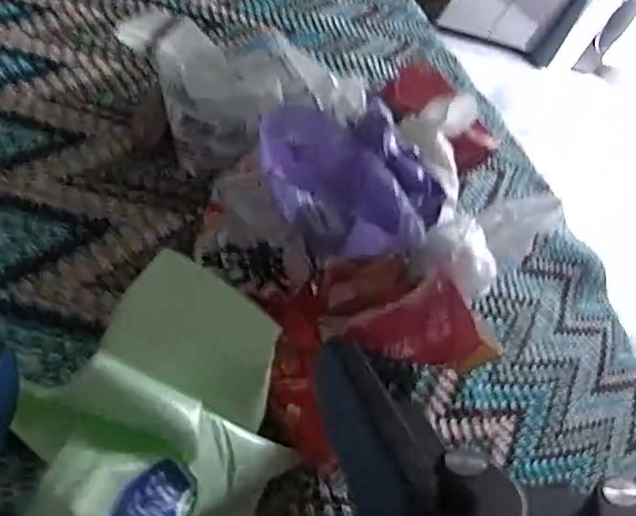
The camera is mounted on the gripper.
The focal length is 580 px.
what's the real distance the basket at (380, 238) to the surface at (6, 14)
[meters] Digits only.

No basket in this image.

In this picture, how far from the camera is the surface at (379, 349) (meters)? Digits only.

0.199

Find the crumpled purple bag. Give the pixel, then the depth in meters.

(345, 177), 0.174m

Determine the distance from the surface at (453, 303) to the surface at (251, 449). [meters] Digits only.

0.101

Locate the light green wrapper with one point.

(137, 448)

